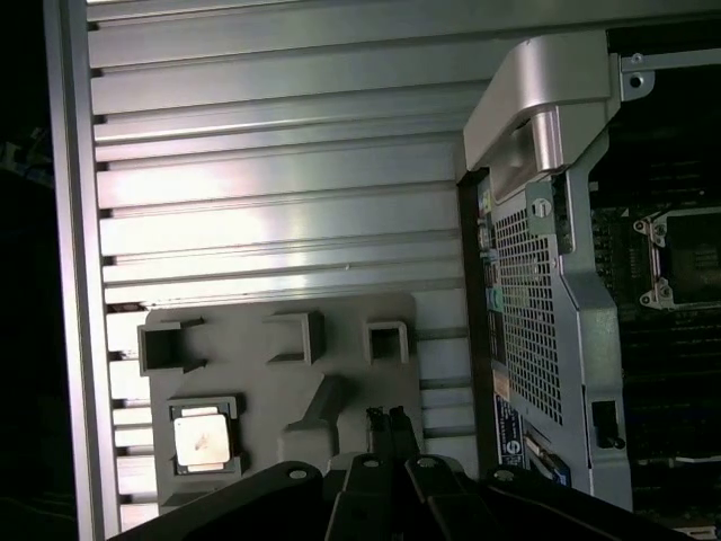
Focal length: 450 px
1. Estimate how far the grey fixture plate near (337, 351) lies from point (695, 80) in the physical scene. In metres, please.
~0.274 metres
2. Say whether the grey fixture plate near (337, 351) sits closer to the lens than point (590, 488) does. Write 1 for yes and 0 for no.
0
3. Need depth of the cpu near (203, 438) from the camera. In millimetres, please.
~343 millimetres
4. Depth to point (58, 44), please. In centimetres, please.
~37.1 centimetres
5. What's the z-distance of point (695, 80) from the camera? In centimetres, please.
~21.0 centimetres
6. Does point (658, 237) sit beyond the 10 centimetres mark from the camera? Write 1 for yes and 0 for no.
1
